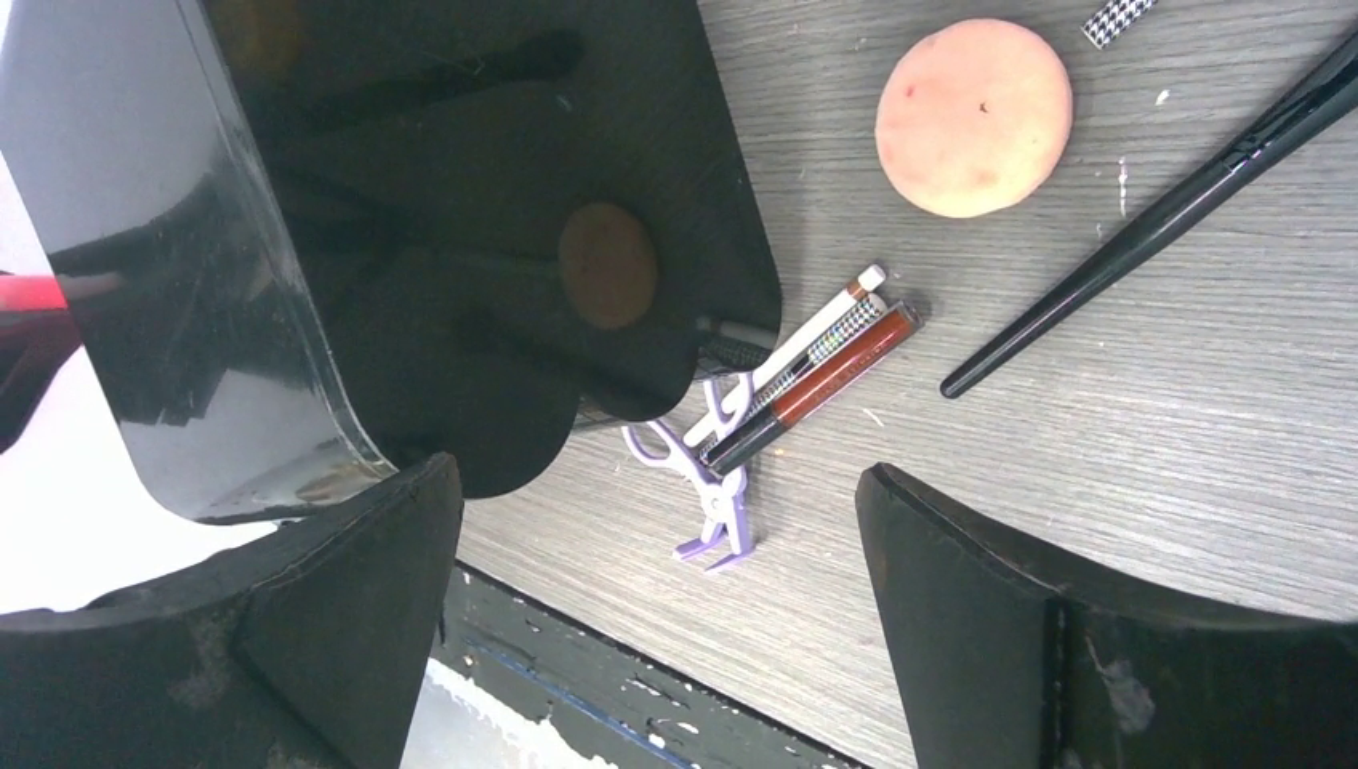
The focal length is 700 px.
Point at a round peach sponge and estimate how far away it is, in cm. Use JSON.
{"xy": [974, 108], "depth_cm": 21.3}
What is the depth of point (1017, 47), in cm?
20.3
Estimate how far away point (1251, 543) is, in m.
0.211
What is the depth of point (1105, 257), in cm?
20.7
